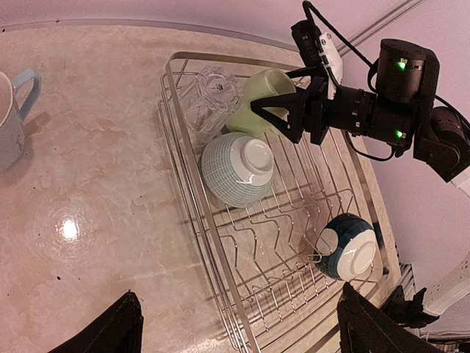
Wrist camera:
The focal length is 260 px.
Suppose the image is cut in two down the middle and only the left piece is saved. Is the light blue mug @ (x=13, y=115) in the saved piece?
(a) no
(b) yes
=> b
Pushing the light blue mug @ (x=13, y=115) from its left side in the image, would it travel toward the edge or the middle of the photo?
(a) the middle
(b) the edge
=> a
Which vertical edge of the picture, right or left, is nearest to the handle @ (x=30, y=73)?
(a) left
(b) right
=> a
